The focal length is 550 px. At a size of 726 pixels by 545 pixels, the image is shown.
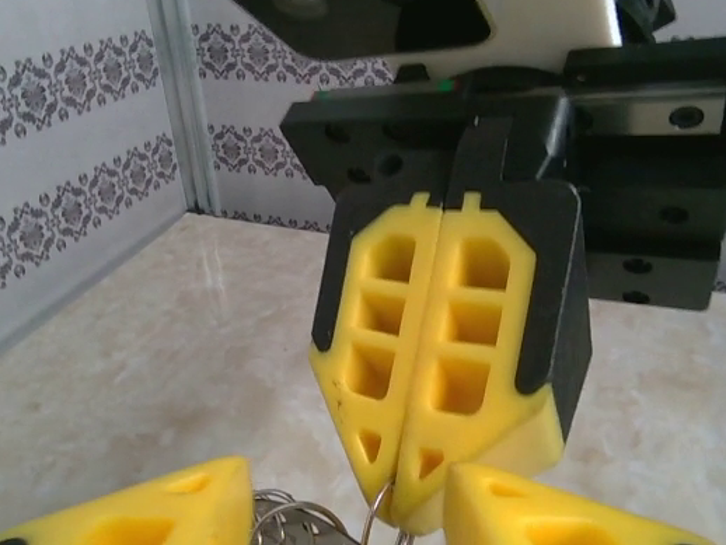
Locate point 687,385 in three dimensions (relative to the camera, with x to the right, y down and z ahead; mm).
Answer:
(277, 97, 475)

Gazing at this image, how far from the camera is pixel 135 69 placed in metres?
0.688

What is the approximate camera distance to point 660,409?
17.76 inches

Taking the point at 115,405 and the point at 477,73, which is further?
the point at 115,405

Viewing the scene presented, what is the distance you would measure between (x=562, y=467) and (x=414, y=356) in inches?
13.71

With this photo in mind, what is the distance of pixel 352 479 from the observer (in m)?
0.396

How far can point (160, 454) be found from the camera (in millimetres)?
415

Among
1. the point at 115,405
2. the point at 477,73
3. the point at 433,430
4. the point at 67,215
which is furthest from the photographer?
the point at 67,215

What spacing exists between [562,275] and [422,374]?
31mm

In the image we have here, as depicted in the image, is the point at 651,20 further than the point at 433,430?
Yes

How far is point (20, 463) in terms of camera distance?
0.407 metres

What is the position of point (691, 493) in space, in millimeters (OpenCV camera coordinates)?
(228, 154, 383)

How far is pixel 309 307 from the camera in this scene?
0.581 meters

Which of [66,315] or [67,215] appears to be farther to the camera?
[67,215]

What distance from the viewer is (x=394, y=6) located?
0.305 ft

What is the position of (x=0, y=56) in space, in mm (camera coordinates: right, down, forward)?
(-349, -208, 519)

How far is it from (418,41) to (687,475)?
1.364ft

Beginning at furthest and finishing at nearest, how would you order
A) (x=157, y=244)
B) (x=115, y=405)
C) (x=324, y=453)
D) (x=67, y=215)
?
(x=157, y=244) > (x=67, y=215) > (x=115, y=405) > (x=324, y=453)

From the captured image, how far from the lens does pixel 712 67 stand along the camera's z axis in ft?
0.343

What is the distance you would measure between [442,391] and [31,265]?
1.992 feet

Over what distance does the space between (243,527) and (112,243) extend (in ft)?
2.237

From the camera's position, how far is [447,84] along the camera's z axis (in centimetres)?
13.1
